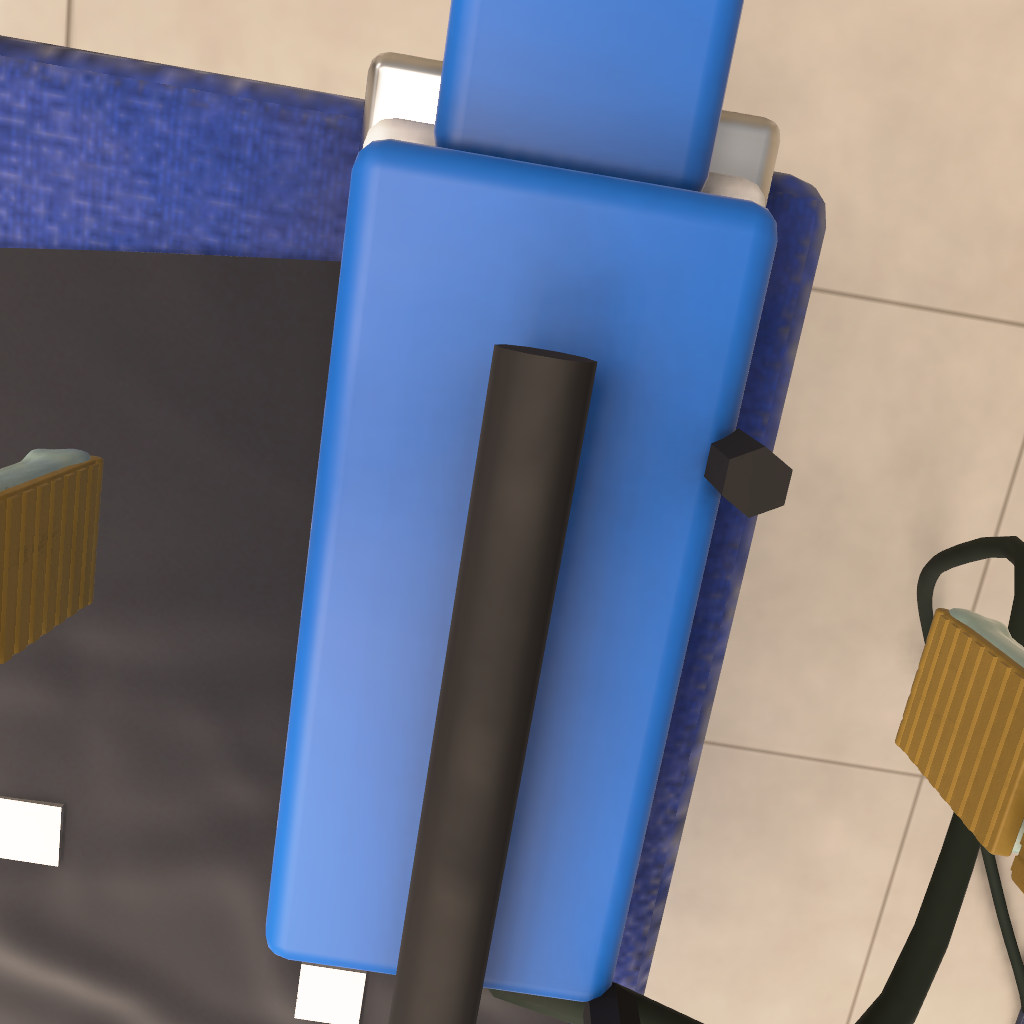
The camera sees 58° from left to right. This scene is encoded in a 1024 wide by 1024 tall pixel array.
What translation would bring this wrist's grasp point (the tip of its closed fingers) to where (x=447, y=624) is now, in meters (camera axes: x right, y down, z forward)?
(-0.016, 0.009, 0.033)

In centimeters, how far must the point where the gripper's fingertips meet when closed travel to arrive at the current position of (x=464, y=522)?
3.3

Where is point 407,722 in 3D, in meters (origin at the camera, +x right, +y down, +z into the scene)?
(-0.027, 0.054, 0.238)

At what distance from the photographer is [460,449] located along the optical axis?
22.1cm

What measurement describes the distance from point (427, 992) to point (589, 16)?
0.770 ft

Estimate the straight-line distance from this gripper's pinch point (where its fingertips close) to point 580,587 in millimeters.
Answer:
34

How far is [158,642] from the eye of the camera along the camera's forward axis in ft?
1.03

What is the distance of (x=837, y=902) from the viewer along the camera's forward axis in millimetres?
1312

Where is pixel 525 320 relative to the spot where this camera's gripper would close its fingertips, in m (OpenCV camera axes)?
(0.003, -0.063, 0.014)

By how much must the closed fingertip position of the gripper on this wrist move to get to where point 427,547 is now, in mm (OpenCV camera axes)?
(-21, -11, 28)

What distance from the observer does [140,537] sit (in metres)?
0.31

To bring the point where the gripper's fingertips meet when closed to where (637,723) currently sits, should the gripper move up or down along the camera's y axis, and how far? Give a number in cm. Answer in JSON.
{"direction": "down", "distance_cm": 3.5}

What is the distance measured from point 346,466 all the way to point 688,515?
0.273ft

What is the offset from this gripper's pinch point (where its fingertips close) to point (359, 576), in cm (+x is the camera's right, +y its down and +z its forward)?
(-3.8, -0.4, 3.0)

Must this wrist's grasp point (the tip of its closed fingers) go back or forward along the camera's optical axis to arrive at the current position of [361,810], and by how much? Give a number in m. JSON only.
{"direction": "forward", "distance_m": 0.045}

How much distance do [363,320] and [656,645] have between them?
4.19 inches

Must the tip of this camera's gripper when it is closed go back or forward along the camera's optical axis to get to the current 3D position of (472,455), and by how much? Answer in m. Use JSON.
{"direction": "forward", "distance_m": 0.022}

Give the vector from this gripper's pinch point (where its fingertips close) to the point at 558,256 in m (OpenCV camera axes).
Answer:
(0.010, -0.077, 0.011)

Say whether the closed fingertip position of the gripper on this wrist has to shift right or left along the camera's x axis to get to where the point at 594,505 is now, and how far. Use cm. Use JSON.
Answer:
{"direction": "right", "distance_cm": 2.0}

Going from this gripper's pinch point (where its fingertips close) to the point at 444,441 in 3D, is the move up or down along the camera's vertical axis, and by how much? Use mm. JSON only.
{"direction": "up", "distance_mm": 36}
